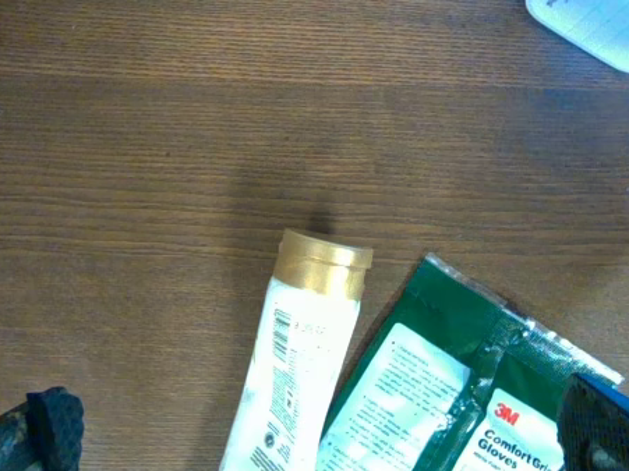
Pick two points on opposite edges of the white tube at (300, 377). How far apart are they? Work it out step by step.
Real size ≈ 4.4 cm
Endpoints: (250, 365), (334, 386)
Apparent size = √((334 - 250)² + (386 - 365)²) = 87 px
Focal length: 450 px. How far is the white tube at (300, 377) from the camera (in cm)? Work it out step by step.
Depth = focal length × real size / apparent size = 450 × 4.4 / 87 = 22.8 cm
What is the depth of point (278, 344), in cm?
22.2
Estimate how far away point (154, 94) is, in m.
0.265
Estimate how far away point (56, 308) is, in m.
0.267
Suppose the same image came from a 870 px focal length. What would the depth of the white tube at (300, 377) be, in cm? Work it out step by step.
Depth = focal length × real size / apparent size = 870 × 4.4 / 87 = 44.0 cm
